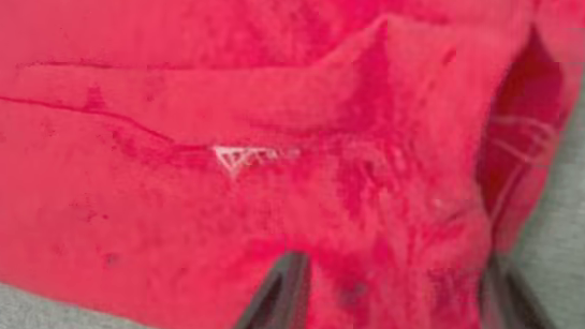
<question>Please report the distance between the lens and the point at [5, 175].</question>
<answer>From the viewpoint of this photo, the point at [5, 175] is 0.171 m away.</answer>
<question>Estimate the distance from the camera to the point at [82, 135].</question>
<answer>The camera sees the point at [82, 135] at a depth of 0.163 m.</answer>
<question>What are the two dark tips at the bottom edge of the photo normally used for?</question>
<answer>Gripping and picking things up</answer>
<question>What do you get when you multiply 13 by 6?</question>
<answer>78</answer>
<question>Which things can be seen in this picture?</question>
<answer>A piece of crumpled fabric with a small pale mark, a greyish surface, and two blurry dark gripper fingertips are visible.</answer>
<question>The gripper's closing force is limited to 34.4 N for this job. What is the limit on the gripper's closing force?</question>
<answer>34.4 N</answer>
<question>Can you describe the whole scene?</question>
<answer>A bright reddish-pink cloth lies wrinkled and folded across a grey surface. It has a small whitish mark near the middle and an open fold on the right. Two dark, out-of-focus gripper tips show at the bottom edge.</answer>
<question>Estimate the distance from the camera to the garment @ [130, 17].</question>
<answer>The depth at the garment @ [130, 17] is 0.171 m.</answer>
